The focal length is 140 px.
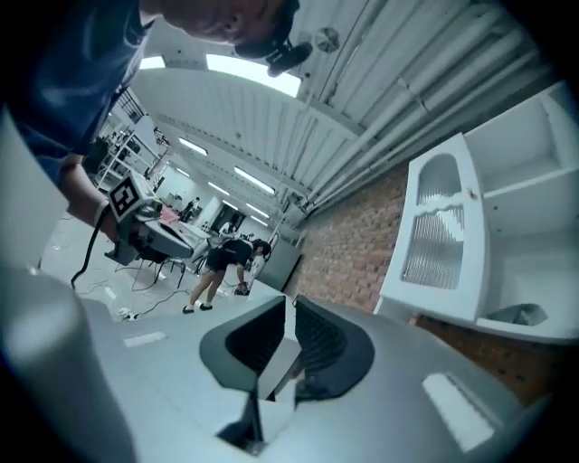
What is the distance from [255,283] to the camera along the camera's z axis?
5.799ft

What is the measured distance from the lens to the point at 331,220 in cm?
208.7

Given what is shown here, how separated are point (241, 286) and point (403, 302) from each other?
68.19 inches

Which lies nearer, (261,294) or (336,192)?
(261,294)

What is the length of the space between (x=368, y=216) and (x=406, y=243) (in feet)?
2.98

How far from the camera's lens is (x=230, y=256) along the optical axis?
5.186 ft

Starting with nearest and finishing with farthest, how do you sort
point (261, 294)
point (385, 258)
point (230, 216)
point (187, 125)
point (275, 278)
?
1. point (385, 258)
2. point (261, 294)
3. point (275, 278)
4. point (187, 125)
5. point (230, 216)

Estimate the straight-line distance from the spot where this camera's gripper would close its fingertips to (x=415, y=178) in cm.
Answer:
69.6

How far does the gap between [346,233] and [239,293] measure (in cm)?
151.9

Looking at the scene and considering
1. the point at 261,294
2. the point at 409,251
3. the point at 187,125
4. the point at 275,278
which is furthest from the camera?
the point at 187,125

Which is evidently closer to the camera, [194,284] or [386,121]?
[386,121]

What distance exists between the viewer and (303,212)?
352.0 cm

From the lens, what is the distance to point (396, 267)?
383mm

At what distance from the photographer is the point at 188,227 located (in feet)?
7.92

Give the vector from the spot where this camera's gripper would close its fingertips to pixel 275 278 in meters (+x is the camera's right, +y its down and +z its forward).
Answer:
(-0.291, 0.789, 2.198)

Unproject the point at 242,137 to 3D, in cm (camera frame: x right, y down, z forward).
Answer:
(-104.7, -197.3, 245.8)

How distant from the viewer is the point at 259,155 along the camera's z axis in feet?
9.41

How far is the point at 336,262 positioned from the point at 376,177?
1.10 meters

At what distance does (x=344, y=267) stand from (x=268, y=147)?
8.428 ft

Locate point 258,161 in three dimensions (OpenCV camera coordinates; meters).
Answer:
(-0.820, -1.655, 3.017)

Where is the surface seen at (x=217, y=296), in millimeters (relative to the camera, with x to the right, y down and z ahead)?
(-1359, 1200, 2152)

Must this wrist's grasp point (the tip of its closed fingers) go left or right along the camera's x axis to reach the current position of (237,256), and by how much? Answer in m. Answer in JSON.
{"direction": "left", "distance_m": 0.676}

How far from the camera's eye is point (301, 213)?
3.77 meters

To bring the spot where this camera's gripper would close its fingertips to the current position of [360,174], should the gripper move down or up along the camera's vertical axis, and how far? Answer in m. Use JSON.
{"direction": "up", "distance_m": 0.717}

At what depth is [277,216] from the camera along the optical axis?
4.50m

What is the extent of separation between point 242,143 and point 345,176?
2.43 metres

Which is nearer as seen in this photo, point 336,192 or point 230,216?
point 336,192
